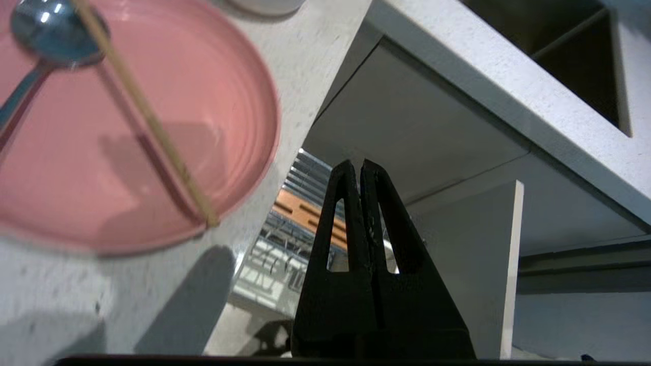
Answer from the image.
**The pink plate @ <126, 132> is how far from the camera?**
10.2 inches

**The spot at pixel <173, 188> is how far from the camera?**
10.3 inches

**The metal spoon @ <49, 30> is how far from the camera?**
9.9 inches

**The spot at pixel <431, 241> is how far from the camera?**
24.3 inches

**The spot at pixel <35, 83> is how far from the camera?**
9.5 inches

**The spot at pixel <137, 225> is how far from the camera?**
9.4 inches

